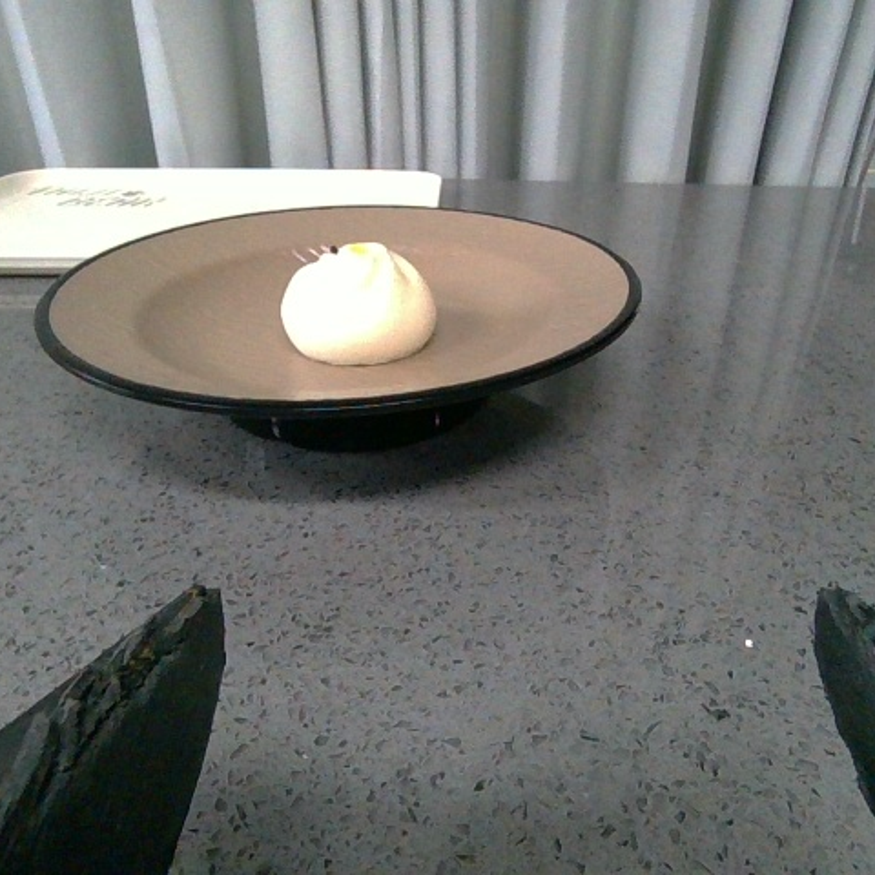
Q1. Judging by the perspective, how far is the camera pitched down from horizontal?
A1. 30 deg.

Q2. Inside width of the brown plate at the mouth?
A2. 0.201 m.

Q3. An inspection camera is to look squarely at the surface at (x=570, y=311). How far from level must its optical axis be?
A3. 61 deg.

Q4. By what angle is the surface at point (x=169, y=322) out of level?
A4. 36 deg.

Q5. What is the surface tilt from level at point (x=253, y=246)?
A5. 38 deg.

